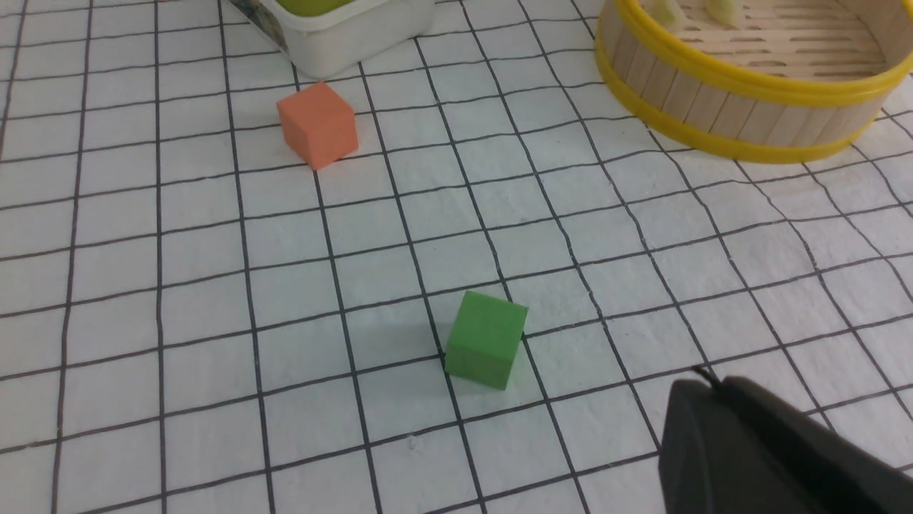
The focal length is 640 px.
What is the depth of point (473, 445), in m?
0.347
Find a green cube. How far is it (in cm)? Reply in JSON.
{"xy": [486, 333], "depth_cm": 34.5}
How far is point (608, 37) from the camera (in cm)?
50.5
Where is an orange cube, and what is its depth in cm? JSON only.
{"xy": [315, 111], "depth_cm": 43.5}
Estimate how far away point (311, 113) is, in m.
0.434
